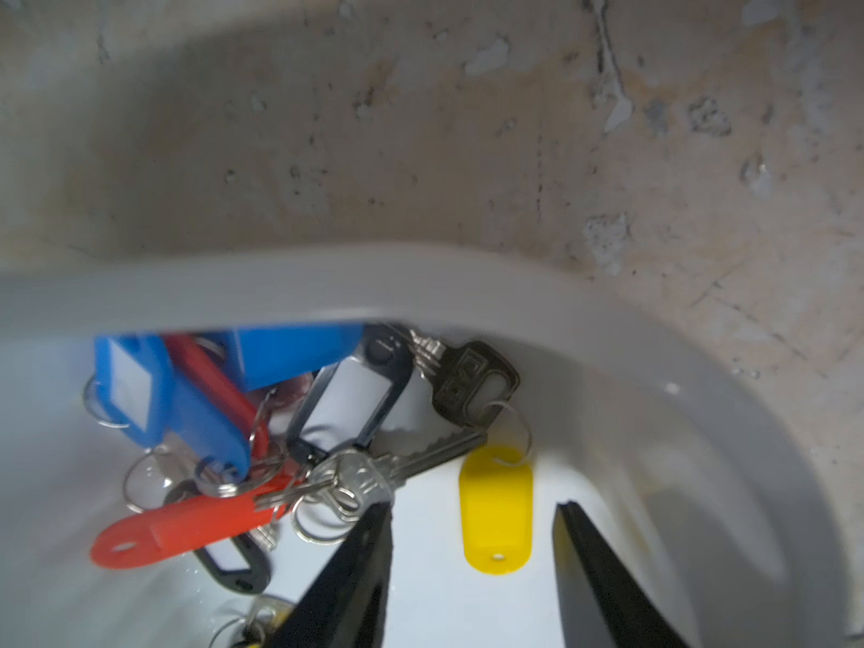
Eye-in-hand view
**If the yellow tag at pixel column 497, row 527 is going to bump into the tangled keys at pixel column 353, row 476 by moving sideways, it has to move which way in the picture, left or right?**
left

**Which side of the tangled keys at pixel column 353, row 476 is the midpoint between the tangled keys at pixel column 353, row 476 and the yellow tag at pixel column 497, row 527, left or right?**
right

